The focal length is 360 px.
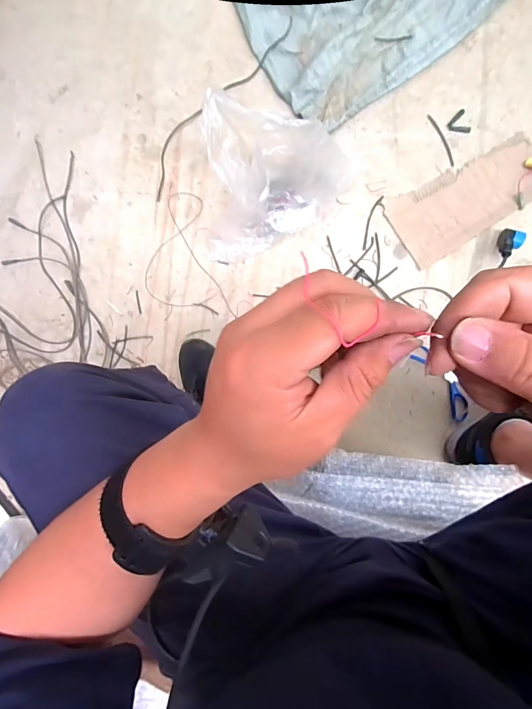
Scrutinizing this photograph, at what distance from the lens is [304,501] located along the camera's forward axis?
0.50 meters

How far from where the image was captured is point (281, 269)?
0.76 metres

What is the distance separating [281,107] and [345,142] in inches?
6.07

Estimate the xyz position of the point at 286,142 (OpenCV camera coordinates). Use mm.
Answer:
(33, -349, 596)

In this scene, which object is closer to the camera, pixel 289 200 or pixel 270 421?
pixel 270 421

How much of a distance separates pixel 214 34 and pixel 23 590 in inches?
40.01

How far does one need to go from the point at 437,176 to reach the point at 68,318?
2.753 feet

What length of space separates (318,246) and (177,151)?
0.38 metres

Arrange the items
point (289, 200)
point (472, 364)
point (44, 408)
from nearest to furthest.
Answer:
1. point (472, 364)
2. point (44, 408)
3. point (289, 200)

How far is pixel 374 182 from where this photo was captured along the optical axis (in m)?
0.73

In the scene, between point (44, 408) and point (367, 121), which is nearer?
point (44, 408)

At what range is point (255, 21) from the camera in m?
0.76

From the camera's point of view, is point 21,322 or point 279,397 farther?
point 21,322

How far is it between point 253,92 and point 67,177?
0.46m

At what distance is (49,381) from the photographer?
0.30 meters

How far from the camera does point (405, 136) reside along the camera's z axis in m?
0.73

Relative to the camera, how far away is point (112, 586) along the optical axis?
0.23 metres

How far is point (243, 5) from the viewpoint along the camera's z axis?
2.464 feet

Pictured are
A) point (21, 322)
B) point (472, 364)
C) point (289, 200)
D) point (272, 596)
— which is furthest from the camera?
point (21, 322)

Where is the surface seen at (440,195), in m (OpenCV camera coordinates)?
(0.346, -0.314, 0.718)

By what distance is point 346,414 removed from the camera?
15.8 cm

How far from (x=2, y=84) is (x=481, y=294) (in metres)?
1.18

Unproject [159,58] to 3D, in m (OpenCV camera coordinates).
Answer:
(-0.234, -0.652, 0.799)
